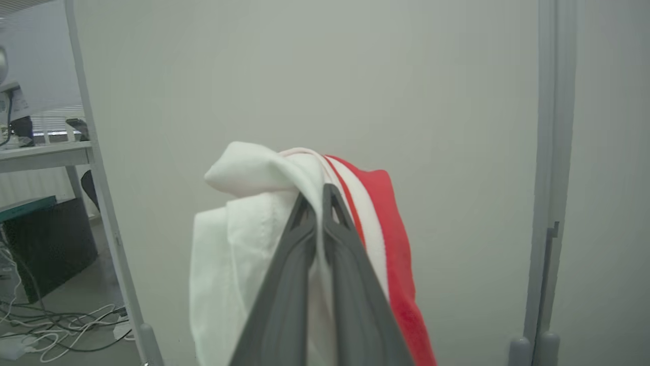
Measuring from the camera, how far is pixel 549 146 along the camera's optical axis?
457 mm

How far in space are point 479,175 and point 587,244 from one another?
0.887 feet

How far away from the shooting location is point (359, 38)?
472 millimetres

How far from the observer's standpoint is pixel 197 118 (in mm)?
546

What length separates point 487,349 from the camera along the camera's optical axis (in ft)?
1.79

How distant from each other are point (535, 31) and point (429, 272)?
0.51 meters

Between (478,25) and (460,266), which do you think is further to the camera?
(460,266)

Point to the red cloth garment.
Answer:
[401,265]

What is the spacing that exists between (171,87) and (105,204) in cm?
37.3

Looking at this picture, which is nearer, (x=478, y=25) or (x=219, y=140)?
(x=478, y=25)

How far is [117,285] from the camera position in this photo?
1.32 m

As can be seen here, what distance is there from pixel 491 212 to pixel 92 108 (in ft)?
3.06

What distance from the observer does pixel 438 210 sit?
0.51 metres

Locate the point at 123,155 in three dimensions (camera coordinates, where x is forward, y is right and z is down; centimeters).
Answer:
(59.2, -48.8, -5.2)

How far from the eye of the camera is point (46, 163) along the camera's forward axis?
0.73 metres

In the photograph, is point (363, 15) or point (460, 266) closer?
point (363, 15)

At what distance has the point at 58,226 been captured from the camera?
1338 millimetres

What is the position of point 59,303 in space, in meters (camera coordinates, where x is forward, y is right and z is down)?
(1.178, -1.342, 0.645)
